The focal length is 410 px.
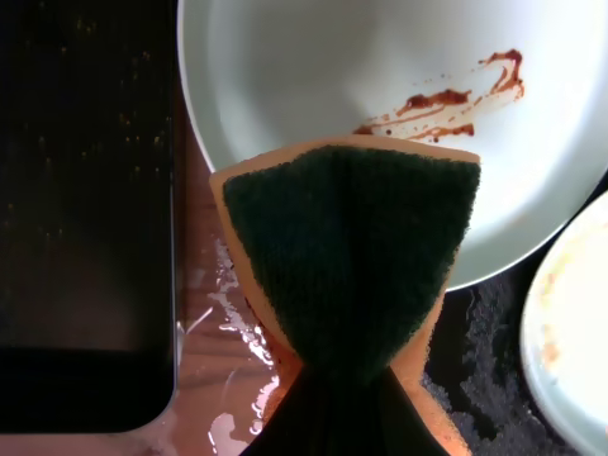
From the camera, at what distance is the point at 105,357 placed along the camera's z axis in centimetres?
20.4

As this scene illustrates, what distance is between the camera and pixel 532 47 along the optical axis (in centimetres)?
17.1

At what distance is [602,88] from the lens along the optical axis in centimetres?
17.6

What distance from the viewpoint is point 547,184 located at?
0.606 feet

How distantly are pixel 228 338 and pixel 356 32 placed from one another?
15.2 cm

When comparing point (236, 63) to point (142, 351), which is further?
point (142, 351)

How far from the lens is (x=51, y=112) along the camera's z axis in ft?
0.58

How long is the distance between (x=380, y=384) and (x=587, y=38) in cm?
18.7

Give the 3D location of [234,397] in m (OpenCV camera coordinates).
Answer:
(-0.034, 0.086, 0.213)

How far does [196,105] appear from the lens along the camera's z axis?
166 mm

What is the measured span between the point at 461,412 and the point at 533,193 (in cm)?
12.5

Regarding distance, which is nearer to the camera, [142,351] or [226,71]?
[226,71]

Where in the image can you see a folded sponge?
(348,241)

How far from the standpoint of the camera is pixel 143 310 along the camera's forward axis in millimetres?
199

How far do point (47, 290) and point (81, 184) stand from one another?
0.05 m

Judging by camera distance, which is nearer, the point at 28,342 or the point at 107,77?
the point at 107,77

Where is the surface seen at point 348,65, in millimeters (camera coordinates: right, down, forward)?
(20, -69, 174)

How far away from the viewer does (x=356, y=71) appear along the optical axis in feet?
0.57
